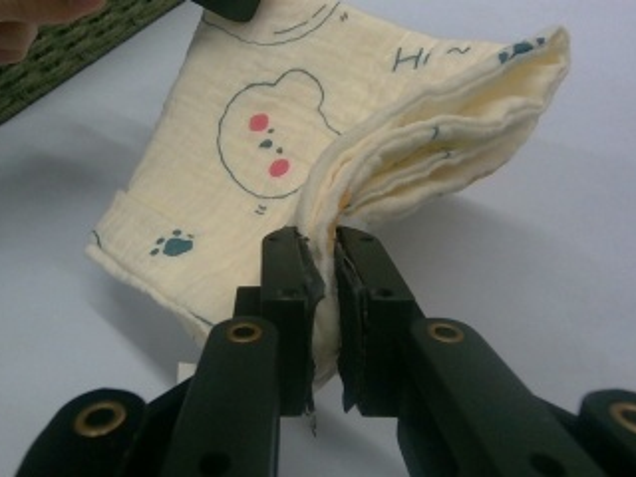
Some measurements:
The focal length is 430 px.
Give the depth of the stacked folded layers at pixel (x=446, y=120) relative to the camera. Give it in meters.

0.115 m

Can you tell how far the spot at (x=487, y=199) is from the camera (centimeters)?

21.0 cm

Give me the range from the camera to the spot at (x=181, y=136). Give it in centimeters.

18.0 cm

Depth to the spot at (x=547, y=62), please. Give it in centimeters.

13.3 cm

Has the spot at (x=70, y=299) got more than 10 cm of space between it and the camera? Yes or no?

yes

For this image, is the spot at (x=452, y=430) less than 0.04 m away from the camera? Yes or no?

no

